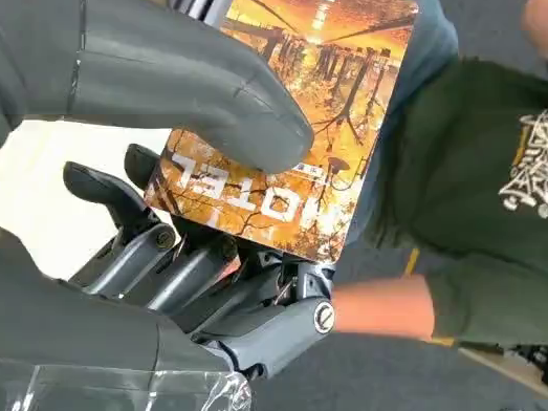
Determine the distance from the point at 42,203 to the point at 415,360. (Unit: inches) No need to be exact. around 75 in
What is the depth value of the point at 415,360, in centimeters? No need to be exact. around 197 cm
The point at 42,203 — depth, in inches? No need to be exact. around 16 in
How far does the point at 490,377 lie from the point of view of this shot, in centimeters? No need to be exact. around 241 cm
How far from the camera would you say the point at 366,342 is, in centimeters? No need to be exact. around 176 cm
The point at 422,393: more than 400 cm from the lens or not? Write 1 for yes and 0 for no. 0
